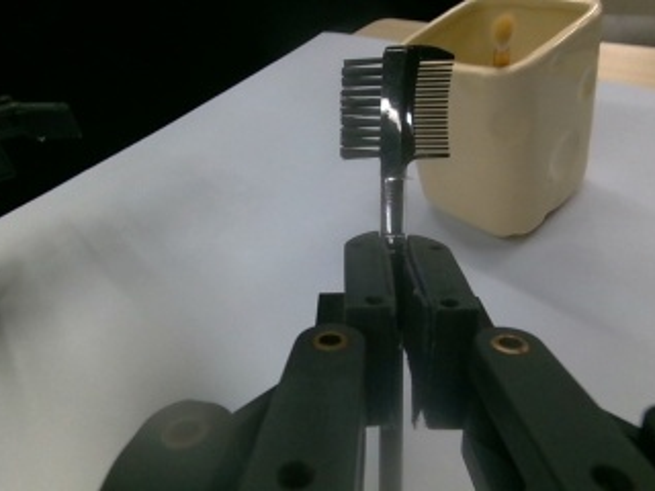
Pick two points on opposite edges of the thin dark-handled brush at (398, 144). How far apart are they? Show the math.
Real size ≈ 2.1 cm
Edge pixels: (340, 143), (447, 146)
Size in pixels = √((447 - 340)² + (146 - 143)²) = 107 px
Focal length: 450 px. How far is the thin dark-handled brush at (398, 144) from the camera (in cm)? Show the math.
Depth = focal length · real size / size in pixels = 450 · 2.1 / 107 = 8.8 cm
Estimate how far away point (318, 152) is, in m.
0.398
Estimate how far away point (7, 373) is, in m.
0.305
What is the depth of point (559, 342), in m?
0.214
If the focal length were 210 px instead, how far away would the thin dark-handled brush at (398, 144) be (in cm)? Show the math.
Depth = focal length · real size / size in pixels = 210 · 2.1 / 107 = 4.1 cm
